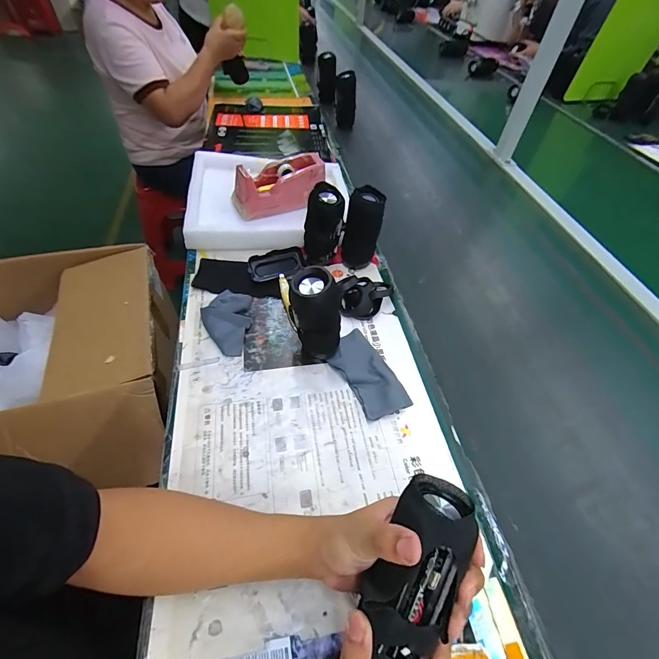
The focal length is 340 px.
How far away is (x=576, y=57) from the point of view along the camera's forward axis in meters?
1.551

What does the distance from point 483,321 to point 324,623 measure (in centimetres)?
50.8

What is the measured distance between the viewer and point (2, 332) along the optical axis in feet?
2.507

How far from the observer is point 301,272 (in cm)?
46.3

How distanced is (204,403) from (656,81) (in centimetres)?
205.5

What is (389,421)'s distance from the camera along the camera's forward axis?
490mm

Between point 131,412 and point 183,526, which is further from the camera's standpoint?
point 131,412

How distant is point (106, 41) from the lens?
98.1 centimetres

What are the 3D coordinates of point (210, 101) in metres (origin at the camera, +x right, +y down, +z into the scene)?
(-0.426, -0.815, 1.213)

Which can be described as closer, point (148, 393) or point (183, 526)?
point (183, 526)

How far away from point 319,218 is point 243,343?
10.33 inches

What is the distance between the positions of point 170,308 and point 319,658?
0.691 meters

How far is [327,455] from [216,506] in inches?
5.90

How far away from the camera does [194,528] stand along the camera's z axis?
1.117ft

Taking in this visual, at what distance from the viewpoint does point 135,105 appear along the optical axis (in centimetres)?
110.4

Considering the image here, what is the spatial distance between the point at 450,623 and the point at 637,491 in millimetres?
382

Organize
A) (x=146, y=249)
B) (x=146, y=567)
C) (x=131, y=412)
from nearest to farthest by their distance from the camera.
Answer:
(x=146, y=567)
(x=131, y=412)
(x=146, y=249)

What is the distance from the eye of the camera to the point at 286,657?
331mm

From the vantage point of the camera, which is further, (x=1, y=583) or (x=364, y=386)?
(x=364, y=386)

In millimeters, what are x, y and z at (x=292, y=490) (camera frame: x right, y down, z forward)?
(-46, 201, 426)

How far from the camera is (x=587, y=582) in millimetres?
393

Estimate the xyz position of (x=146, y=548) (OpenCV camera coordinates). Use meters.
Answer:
(-0.177, 0.212, 0.328)

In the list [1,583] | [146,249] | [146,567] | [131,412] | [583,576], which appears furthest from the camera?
[146,249]
